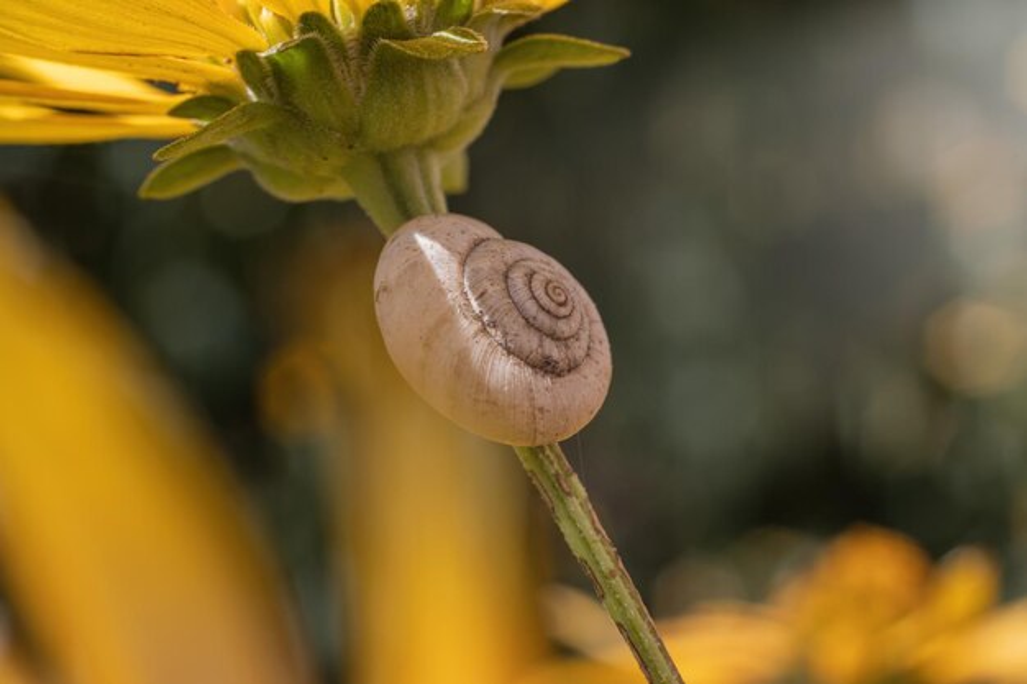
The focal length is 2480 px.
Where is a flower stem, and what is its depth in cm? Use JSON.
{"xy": [396, 186], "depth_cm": 12.8}
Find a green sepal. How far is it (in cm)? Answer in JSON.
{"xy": [550, 58], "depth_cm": 13.2}
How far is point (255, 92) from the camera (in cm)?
12.9
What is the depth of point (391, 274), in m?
0.115
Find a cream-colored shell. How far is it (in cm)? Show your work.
Position in the image: (491, 332)
Endpoints: (389, 241), (591, 419)
Size in pixels = sqrt((591 - 389)**2 + (419 - 241)**2) = 269 px
True size ~ 1.2 cm
Distance = focal length * true size / size in pixels = 2480 * 1.2 / 269 = 11.1 cm
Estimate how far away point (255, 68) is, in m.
0.127
